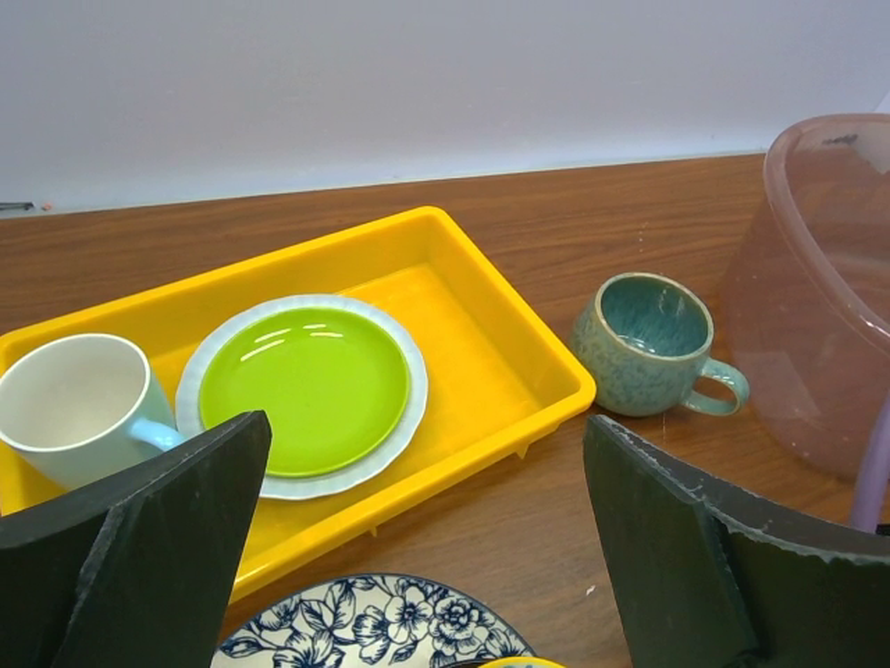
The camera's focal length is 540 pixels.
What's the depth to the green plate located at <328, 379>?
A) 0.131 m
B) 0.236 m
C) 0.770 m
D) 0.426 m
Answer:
D
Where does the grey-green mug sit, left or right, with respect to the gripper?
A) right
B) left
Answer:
A
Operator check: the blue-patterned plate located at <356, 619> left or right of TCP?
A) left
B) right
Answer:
A
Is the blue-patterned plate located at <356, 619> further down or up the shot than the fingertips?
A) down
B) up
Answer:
A
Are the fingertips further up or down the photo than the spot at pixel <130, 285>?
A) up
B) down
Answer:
B
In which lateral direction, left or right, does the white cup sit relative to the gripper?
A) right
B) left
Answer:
B
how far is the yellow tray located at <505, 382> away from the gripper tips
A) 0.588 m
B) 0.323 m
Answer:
B
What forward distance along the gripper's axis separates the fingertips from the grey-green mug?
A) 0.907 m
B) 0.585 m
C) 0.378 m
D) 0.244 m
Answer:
D
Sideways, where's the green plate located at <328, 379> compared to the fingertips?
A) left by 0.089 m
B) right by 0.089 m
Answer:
A
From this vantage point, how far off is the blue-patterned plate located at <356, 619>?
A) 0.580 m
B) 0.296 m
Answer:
B
